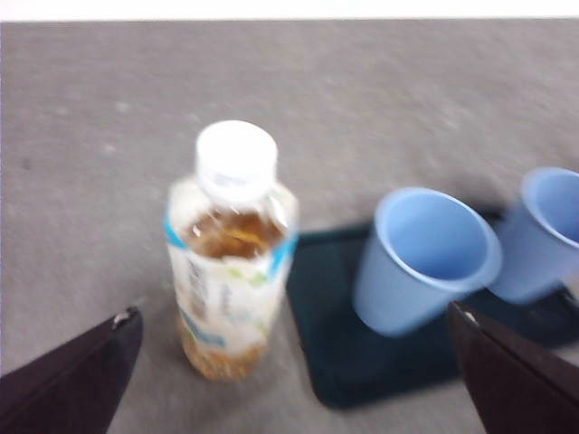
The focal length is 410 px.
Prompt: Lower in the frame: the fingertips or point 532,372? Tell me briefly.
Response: Point 532,372 is lower in the frame.

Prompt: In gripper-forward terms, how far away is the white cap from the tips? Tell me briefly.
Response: 52 millimetres.

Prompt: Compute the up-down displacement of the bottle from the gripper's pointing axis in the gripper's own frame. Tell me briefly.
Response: Should be 12 millimetres up.

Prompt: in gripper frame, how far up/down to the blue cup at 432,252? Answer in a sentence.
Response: It's 72 millimetres down.

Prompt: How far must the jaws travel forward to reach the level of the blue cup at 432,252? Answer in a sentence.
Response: It's 197 millimetres.

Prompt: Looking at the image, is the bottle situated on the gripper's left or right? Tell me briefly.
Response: Left!

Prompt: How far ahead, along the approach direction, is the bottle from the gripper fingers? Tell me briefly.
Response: 54 millimetres in the pointing direction.

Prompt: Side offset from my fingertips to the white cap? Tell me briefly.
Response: About 24 millimetres to the left.

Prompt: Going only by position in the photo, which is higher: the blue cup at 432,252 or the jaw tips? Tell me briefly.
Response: The blue cup at 432,252 is higher in the photo.

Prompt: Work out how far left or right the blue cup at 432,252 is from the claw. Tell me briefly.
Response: 109 millimetres to the right, more or less.

